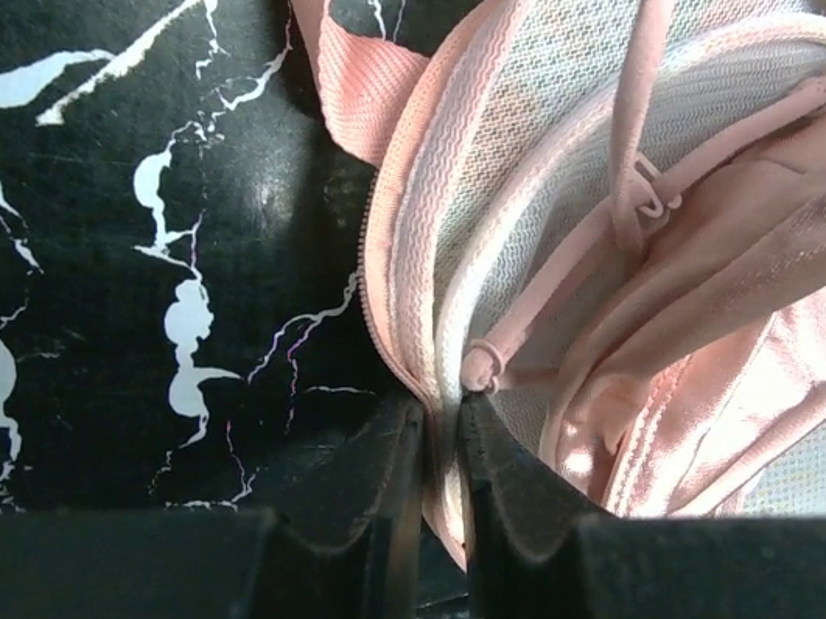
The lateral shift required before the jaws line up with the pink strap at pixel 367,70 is 12 mm to the left.
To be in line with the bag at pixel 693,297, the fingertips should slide 50 mm to the right.
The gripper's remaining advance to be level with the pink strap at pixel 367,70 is 24 mm.
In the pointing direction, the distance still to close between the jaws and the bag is 6 mm.
